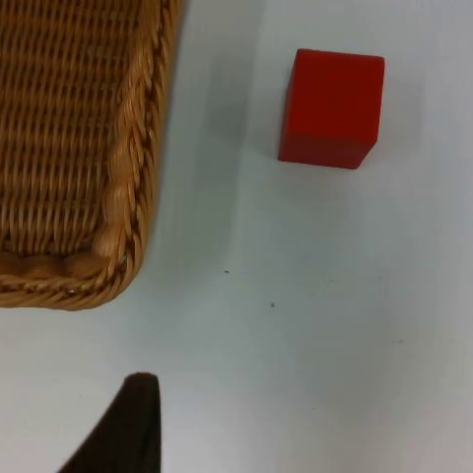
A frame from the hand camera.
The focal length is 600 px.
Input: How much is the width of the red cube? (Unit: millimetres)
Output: I'd estimate 50 mm.
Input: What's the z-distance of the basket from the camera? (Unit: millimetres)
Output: Roughly 325 mm.
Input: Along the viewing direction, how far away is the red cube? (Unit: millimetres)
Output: Roughly 333 mm.
